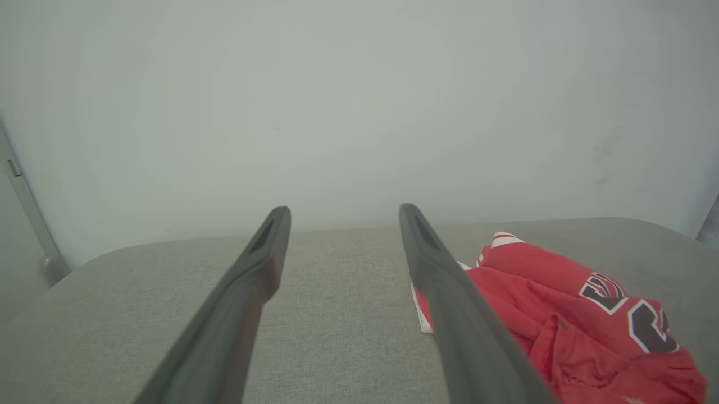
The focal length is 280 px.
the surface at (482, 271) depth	28.7cm
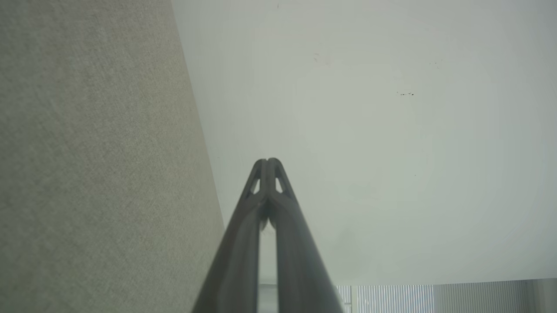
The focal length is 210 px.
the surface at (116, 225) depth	17.4cm
